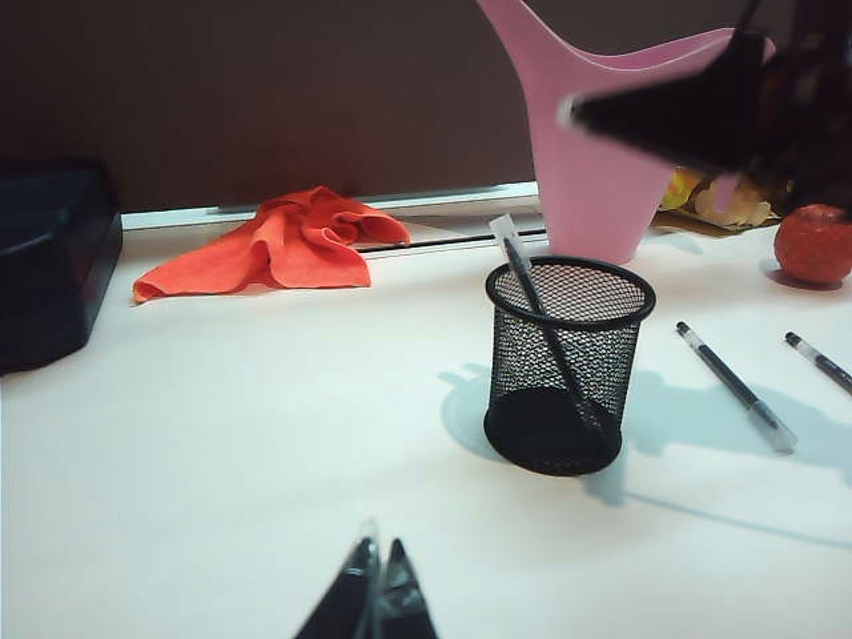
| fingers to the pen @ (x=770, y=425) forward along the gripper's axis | 9 inches |
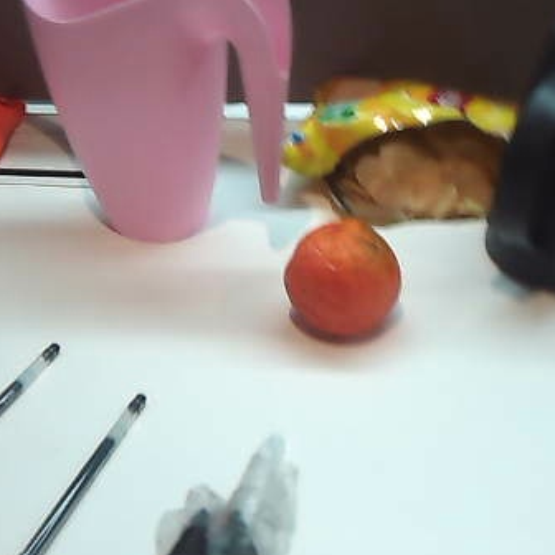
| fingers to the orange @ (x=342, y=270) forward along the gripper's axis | 12 inches |
